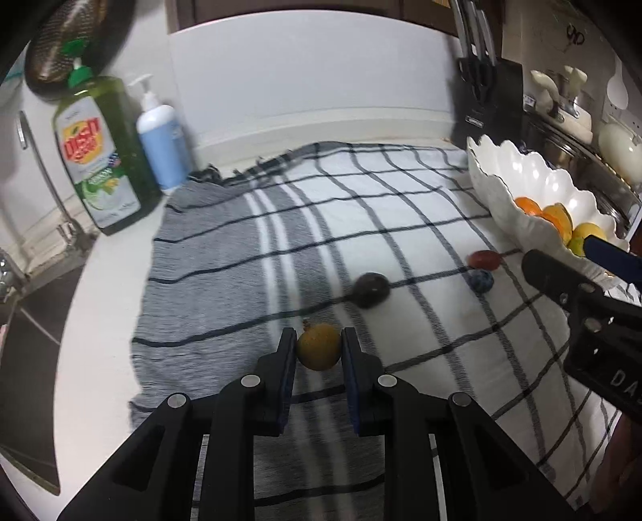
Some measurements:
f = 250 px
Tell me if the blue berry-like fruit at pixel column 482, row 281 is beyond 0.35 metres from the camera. No.
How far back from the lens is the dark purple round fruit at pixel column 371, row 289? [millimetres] About 163 millimetres.
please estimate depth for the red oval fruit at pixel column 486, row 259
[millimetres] About 184 millimetres.
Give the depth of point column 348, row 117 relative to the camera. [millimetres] About 361 millimetres.
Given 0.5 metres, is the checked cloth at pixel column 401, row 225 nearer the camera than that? Yes.
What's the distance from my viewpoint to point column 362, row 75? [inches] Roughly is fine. About 12 inches.
